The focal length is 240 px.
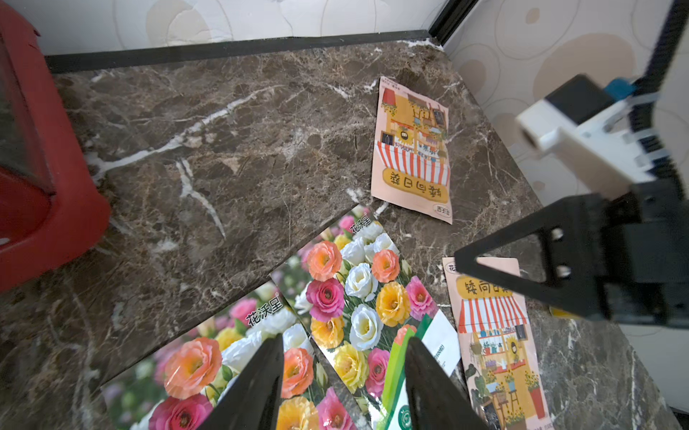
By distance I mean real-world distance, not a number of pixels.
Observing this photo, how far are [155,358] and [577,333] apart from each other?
0.464 m

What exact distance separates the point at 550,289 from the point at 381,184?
0.162m

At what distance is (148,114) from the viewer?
19.9cm

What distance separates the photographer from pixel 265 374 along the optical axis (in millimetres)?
76

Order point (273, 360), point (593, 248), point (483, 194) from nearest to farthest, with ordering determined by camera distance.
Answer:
point (273, 360), point (593, 248), point (483, 194)

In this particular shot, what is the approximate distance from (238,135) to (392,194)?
16.5cm

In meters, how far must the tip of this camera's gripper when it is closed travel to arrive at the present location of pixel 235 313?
0.114

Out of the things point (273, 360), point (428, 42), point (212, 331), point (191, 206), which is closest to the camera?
point (273, 360)

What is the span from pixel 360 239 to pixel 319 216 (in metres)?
0.045

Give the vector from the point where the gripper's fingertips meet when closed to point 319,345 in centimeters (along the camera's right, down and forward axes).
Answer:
(-1.7, 4.6, 9.4)

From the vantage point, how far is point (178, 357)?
158 millimetres

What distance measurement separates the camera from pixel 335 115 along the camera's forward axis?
275 millimetres

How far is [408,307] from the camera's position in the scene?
0.761ft

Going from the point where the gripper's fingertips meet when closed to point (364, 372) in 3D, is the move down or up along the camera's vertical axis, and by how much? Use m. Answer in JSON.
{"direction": "down", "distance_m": 0.070}

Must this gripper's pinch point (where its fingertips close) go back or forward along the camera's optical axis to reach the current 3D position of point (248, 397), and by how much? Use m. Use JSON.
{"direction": "back", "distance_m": 0.030}

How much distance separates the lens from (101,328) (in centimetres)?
15.0

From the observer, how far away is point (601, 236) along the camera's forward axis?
137mm

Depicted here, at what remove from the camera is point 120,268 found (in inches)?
6.38

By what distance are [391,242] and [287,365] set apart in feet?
0.451

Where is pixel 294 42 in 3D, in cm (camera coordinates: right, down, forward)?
(-5.9, -20.1, 30.1)

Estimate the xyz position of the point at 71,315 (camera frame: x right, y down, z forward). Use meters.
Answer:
(-0.165, 0.058, 0.147)

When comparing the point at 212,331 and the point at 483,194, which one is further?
the point at 483,194

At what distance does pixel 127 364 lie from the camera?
0.489 feet

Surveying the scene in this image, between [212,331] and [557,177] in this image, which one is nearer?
[212,331]

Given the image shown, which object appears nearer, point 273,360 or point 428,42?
point 273,360

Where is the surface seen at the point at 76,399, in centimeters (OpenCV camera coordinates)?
(-15.1, 9.9, 13.7)

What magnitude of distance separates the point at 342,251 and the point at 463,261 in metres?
0.100
